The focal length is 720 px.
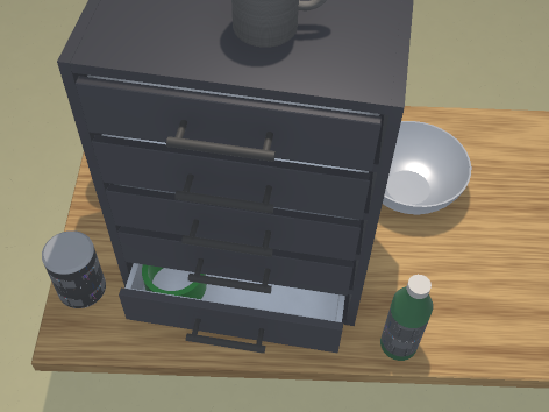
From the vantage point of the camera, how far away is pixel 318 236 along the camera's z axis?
2.945 ft

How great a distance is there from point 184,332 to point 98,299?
0.145 metres

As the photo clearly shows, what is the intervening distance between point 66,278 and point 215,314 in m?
0.219

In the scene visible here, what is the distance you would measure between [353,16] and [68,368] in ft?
2.138

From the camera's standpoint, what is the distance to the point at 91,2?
31.58 inches

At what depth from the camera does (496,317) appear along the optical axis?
1.105 metres

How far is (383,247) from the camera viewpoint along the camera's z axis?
1179 mm

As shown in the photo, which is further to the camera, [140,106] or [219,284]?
[219,284]

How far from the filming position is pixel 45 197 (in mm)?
2086

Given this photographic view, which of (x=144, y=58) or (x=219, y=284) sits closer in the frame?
(x=144, y=58)

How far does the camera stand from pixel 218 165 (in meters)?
0.818

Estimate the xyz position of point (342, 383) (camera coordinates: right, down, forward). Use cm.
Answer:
(16.7, 43.6, 176.1)

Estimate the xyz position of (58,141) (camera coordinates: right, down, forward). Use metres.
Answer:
(-0.664, -0.199, 2.214)

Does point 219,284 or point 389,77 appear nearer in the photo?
point 389,77

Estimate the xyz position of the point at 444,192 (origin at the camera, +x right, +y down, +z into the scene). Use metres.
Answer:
(0.292, -0.023, 1.228)

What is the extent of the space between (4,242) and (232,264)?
121.8 centimetres

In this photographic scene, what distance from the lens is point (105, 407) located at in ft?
5.626

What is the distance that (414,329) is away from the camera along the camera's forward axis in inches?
38.56

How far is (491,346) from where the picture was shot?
42.35 inches

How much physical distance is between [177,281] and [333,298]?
0.796 feet

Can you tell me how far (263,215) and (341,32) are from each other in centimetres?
24.1
